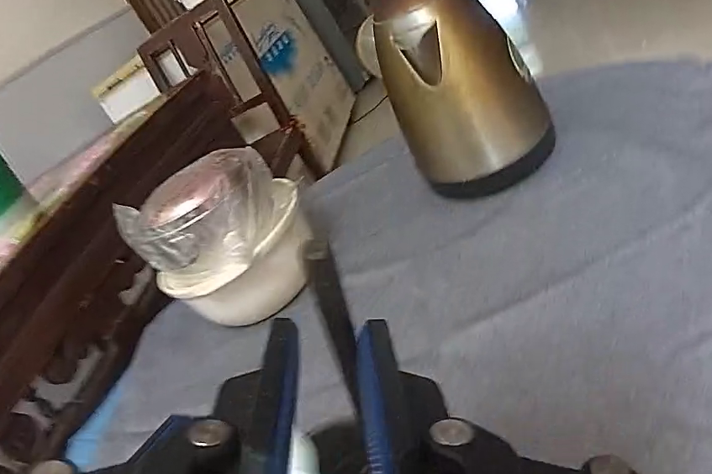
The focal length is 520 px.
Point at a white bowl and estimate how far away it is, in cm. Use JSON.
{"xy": [274, 277], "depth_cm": 49.9}
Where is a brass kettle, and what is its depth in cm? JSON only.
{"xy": [471, 110], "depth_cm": 45.5}
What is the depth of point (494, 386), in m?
0.32
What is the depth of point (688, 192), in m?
0.34
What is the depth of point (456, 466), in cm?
7.1
